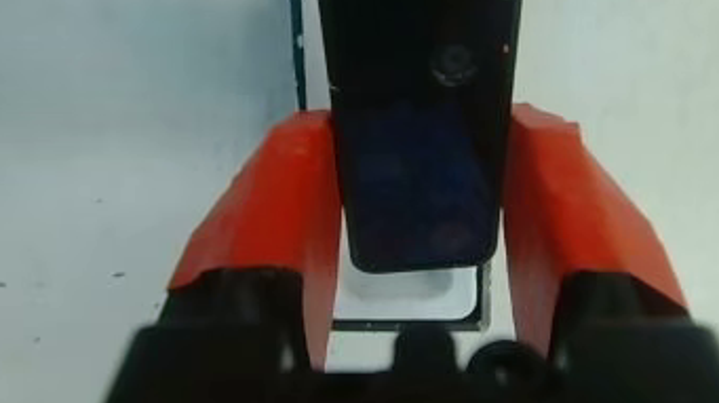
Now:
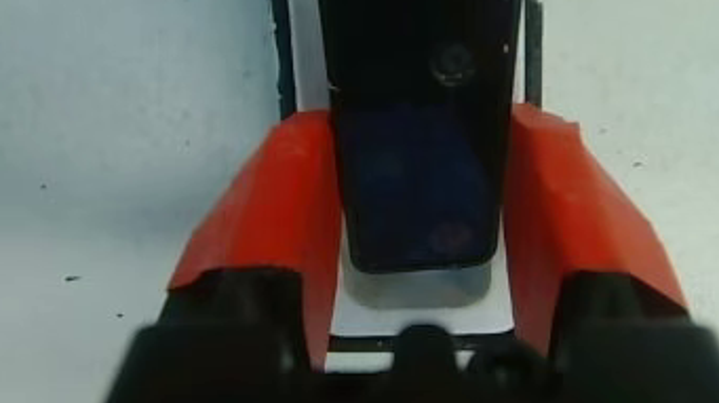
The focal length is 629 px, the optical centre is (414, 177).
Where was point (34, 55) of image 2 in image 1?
[97, 96]
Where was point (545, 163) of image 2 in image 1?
on the gripper
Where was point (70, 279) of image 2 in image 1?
[117, 275]
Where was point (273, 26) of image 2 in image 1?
[295, 83]
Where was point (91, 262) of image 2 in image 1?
[135, 263]
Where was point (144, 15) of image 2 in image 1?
[188, 68]
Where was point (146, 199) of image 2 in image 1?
[182, 212]
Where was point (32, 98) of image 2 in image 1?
[93, 129]
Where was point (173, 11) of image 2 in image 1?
[211, 65]
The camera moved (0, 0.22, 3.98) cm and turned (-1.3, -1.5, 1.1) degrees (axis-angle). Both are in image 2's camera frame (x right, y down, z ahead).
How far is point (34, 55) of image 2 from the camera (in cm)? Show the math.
Match in image 1: (97, 96)
Lens distortion: small
With the camera's turn undone = (97, 96) rotated by (1.3, 1.5, -1.1) degrees = (115, 88)
Disparity in x = 115 - 34 = 81 px
Pixels from centre = 115 - 414 = -299 px
Depth = (focal length * move right - pixels from centre * move ahead) / disparity = (629 * 0 - (-299) * 3.98) / 81 = (0 - (-1190.02)) / 81 = 1190.02 / 81 = 14.7 cm
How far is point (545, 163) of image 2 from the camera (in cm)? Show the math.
Match in image 1: it moves with the camera, so can't triangulate
Depth by eye: about 9.6 cm
